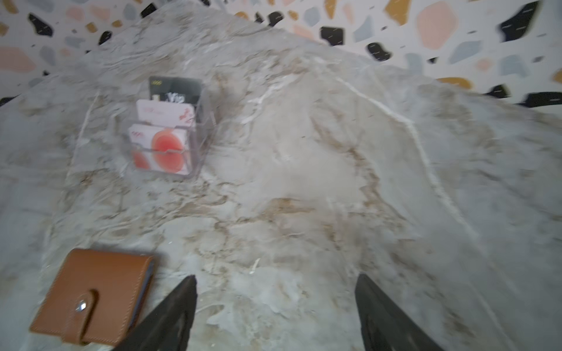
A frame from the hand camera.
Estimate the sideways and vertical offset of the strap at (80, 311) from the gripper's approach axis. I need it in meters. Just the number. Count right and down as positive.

[-0.199, 0.121]

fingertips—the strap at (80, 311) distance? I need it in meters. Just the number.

0.240

